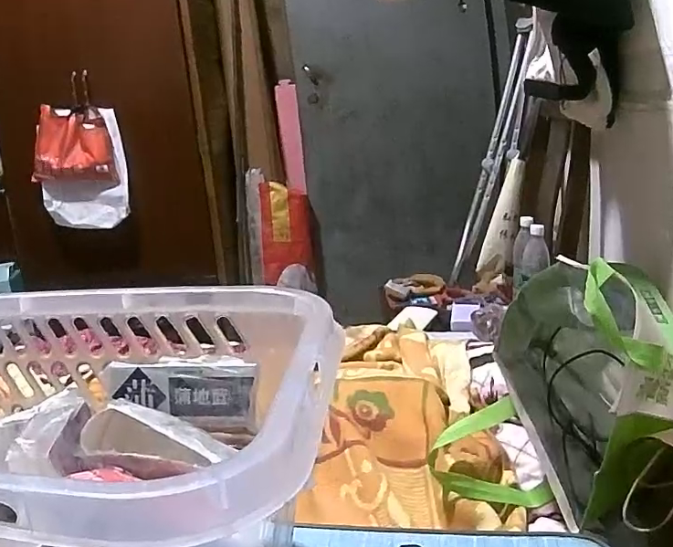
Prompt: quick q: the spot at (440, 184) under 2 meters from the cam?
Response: no

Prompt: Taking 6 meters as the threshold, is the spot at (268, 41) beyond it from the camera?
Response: no

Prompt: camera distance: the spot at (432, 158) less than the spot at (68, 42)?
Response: no

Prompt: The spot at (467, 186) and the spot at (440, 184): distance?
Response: It comes to 0.10 meters.

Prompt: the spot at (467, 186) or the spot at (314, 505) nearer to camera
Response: The spot at (314, 505) is closer to the camera.

